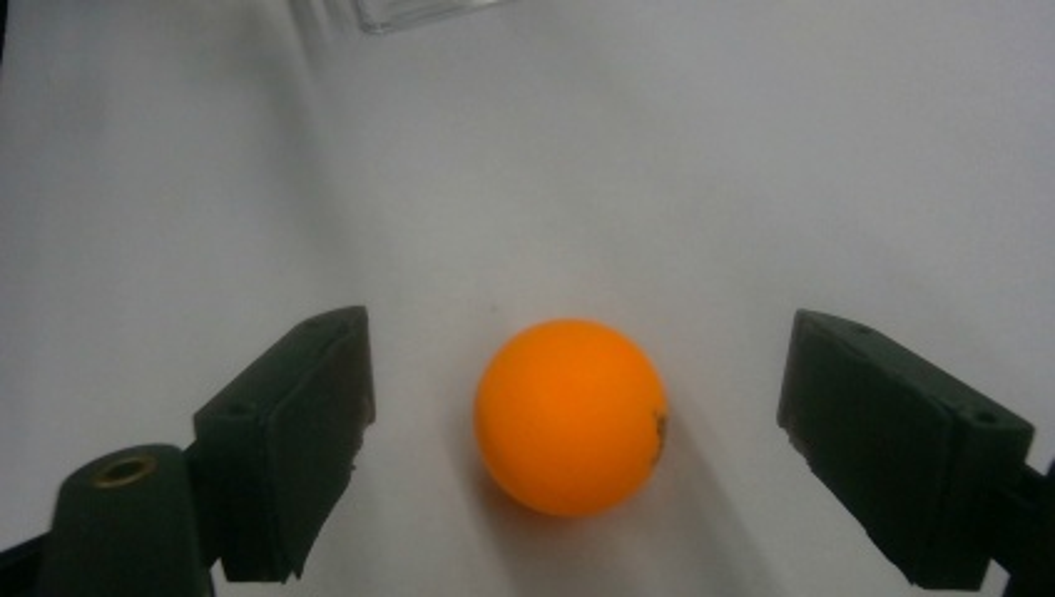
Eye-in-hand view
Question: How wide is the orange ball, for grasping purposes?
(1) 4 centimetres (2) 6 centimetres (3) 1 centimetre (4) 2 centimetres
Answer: 1

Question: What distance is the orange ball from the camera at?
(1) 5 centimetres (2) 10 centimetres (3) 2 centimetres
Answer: 2

